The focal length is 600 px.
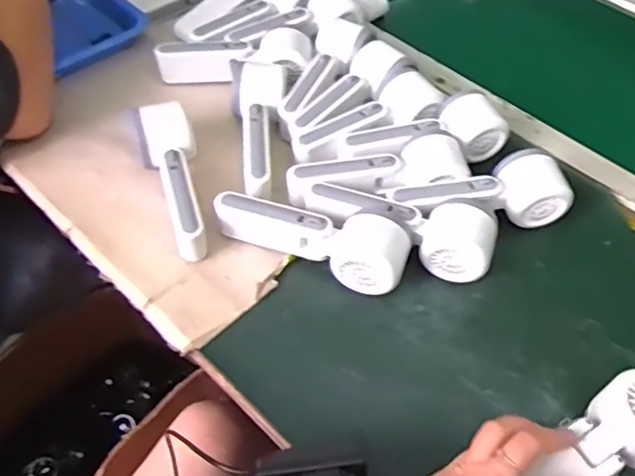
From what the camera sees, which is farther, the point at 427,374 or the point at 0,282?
the point at 0,282

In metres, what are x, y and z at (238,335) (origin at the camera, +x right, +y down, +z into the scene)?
(-0.064, 0.080, 0.491)

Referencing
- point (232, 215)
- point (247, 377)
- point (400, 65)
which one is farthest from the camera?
point (400, 65)

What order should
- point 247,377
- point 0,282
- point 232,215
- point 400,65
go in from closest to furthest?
point 247,377, point 232,215, point 400,65, point 0,282

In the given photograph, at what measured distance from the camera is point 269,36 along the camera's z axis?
2.174 feet

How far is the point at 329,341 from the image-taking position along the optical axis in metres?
0.494

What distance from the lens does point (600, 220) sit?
23.09 inches

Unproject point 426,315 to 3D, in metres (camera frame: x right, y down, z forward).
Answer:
(0.093, 0.066, 0.513)

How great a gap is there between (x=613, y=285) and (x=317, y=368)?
0.279m

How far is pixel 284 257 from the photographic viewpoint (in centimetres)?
53.1

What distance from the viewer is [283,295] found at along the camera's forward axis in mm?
514

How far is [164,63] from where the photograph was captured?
66.1 centimetres

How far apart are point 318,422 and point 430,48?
29.52 inches

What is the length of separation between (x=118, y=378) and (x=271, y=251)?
0.624m

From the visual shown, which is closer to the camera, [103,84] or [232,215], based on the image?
[232,215]

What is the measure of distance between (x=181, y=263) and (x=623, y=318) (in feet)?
1.255

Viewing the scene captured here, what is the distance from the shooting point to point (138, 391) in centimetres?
104.4

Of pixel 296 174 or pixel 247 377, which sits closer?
pixel 247 377

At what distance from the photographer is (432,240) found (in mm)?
519

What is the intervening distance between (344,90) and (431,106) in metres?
0.090

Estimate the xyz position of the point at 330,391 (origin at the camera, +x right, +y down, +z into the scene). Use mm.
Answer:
(11, 120, 471)

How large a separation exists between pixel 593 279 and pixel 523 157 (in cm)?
12.8

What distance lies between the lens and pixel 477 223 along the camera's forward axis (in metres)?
0.509
